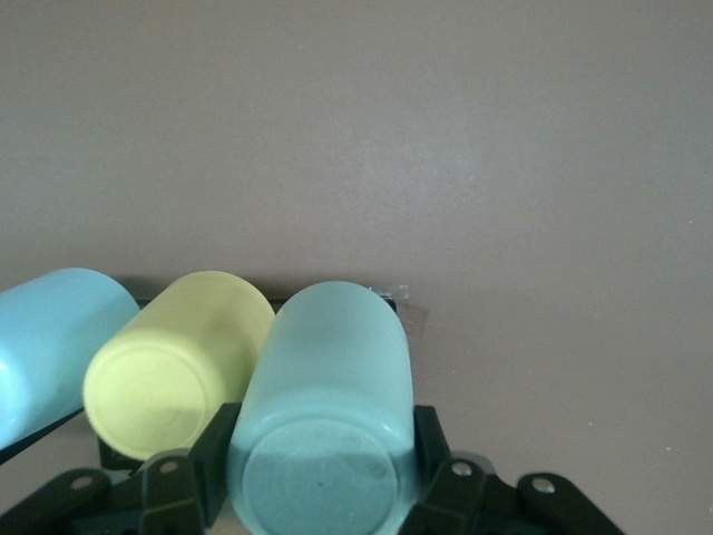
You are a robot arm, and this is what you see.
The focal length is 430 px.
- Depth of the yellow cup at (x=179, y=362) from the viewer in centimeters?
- 16.6 cm
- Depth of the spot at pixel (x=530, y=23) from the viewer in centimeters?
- 31.0 cm
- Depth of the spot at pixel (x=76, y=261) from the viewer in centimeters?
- 32.1 cm
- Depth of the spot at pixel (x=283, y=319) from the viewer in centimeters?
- 17.6 cm
